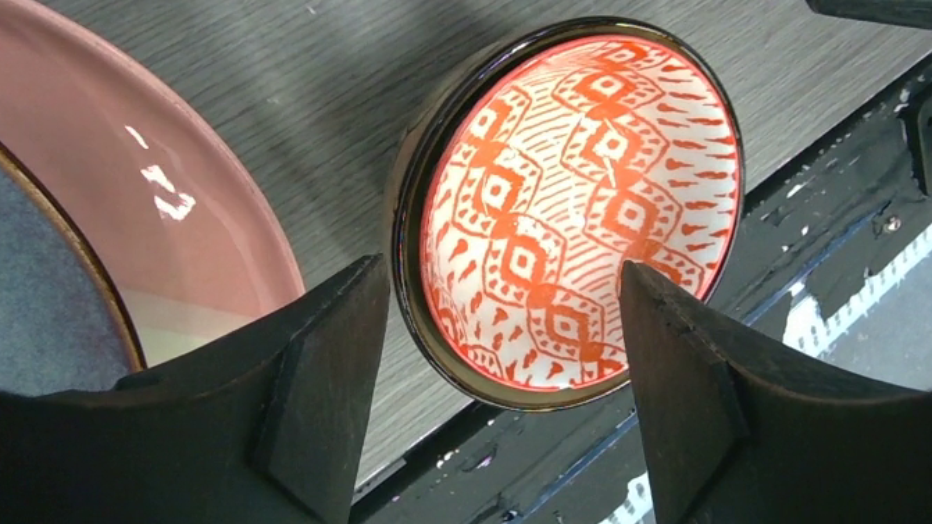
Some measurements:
Q1. hey, quick one: if someone slid the pink plate at (150,184) over to the bowl at (567,173), would it be getting closer to the camera or farther from it?
A1. farther

Q2. In this photo, with respect to the bowl at (567,173), does the pink plate at (150,184) appear left or right?
A2. left

